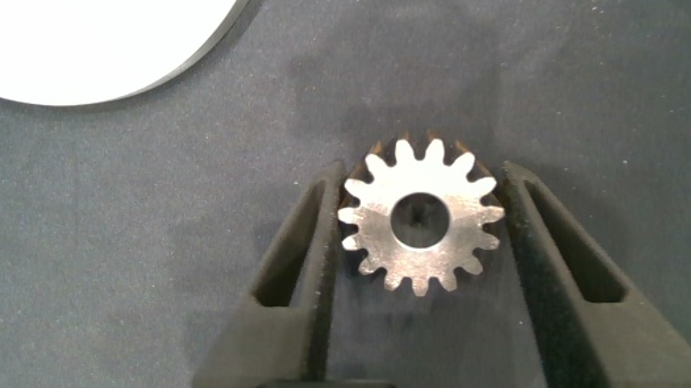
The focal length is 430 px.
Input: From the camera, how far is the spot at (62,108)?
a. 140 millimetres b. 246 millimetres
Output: a
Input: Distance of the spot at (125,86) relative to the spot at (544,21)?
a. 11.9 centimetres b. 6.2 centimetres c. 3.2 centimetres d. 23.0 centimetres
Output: a
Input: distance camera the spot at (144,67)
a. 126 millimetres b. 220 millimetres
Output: a
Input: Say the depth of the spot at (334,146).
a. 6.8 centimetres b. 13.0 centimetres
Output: b
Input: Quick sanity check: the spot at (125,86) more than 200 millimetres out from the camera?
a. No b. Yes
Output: a
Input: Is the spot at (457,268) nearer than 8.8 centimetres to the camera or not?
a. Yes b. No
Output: b
